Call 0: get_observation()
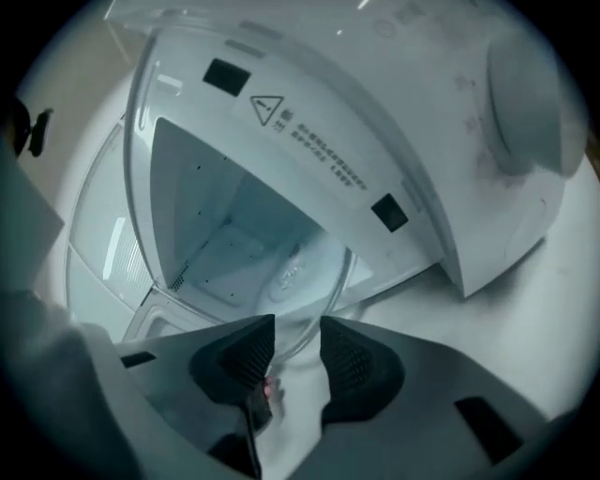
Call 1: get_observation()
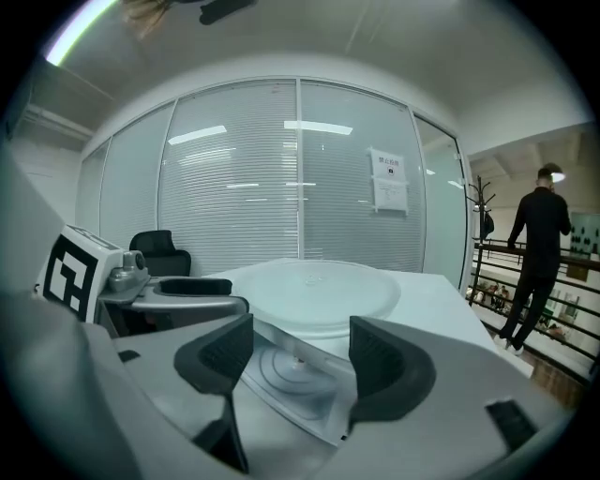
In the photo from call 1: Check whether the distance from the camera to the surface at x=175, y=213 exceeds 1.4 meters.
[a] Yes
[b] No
b
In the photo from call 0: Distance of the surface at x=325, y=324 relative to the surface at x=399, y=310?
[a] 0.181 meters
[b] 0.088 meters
b
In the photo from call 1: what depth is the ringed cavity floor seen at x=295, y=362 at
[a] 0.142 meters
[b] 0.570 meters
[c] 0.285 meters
c
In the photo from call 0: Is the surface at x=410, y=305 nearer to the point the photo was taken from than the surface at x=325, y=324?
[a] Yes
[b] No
b
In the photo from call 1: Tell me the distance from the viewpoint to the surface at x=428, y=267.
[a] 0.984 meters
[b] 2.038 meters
a
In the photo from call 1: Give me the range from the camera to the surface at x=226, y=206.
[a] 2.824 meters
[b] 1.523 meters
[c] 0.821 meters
c
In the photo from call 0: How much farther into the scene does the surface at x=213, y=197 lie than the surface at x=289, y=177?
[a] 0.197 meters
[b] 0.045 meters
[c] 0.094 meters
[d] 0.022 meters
a
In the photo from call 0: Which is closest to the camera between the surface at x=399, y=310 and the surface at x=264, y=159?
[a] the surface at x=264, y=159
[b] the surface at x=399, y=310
a
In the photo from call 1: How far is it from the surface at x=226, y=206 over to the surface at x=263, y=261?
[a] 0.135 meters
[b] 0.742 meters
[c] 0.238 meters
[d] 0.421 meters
d
